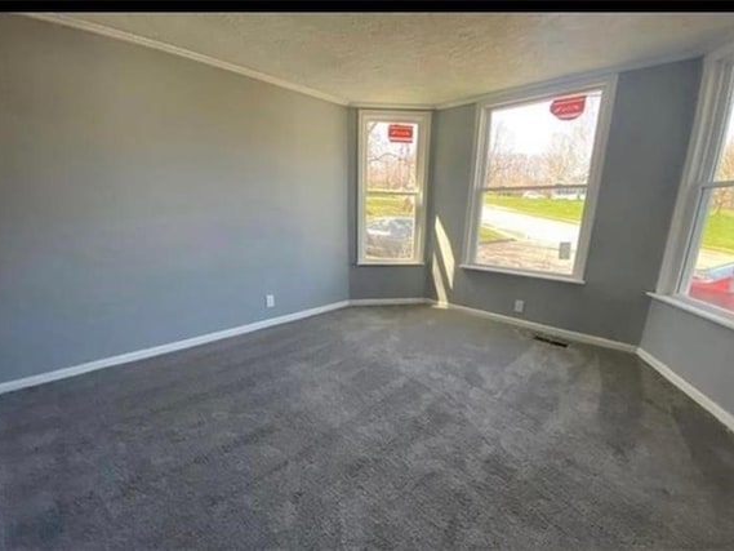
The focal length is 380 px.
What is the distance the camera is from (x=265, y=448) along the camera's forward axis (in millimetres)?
1931

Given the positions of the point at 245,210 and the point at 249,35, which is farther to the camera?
the point at 245,210

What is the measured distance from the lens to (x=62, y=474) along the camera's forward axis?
1.77 metres

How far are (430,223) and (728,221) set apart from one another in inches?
99.4

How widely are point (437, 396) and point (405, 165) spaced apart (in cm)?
265

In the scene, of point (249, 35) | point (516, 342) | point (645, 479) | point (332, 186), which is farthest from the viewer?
point (332, 186)

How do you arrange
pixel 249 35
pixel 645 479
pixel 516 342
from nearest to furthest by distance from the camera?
pixel 645 479, pixel 249 35, pixel 516 342

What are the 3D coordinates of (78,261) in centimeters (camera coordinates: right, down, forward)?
(-189, -9, 258)

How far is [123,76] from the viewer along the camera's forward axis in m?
2.55

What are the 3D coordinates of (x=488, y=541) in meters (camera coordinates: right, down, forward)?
(0.45, 0.99, 1.40)

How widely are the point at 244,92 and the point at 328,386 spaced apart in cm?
242

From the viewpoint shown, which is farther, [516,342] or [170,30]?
[516,342]

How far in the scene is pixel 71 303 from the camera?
8.56ft

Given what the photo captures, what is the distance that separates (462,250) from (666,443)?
8.12 feet

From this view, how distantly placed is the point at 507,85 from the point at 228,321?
321cm

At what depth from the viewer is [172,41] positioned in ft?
8.13

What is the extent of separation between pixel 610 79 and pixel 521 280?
1.81 meters

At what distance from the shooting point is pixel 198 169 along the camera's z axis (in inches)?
118

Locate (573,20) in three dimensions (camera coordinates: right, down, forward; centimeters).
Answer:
(41, -50, 73)

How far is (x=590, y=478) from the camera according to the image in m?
1.70

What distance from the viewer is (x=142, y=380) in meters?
2.62

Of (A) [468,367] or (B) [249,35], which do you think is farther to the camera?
(A) [468,367]

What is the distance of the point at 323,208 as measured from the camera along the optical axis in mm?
3947
